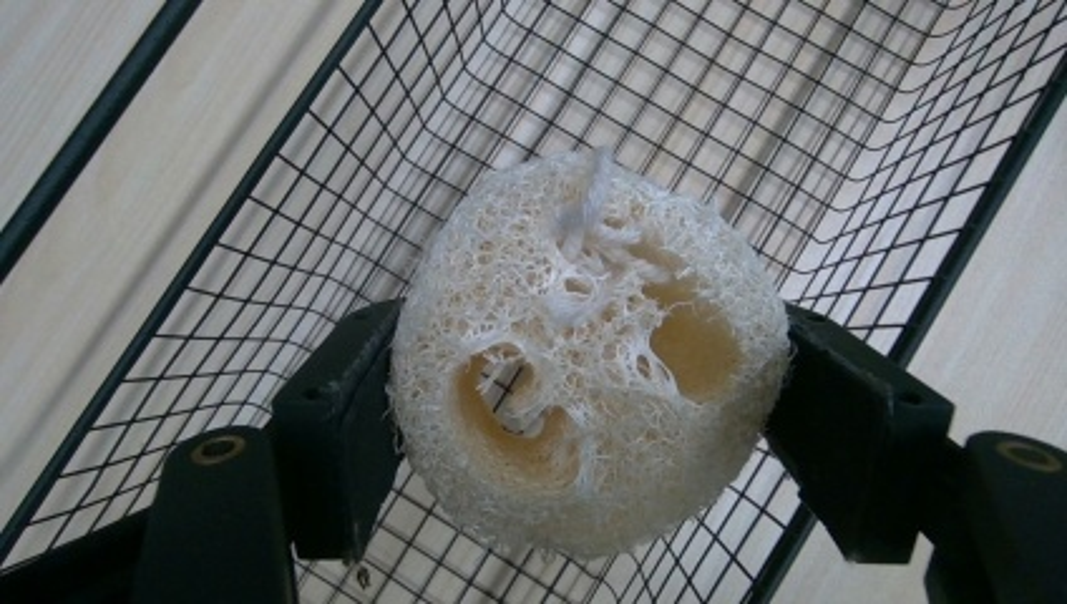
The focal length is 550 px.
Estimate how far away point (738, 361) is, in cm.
7.3
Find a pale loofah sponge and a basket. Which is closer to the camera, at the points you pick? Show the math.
Pale loofah sponge: pixel (590, 346), depth ≈ 6.9 cm
Basket: pixel (841, 119), depth ≈ 20.3 cm
Depths: 6.9 < 20.3
Answer: pale loofah sponge
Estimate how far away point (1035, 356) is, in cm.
19.6
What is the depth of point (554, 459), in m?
0.073
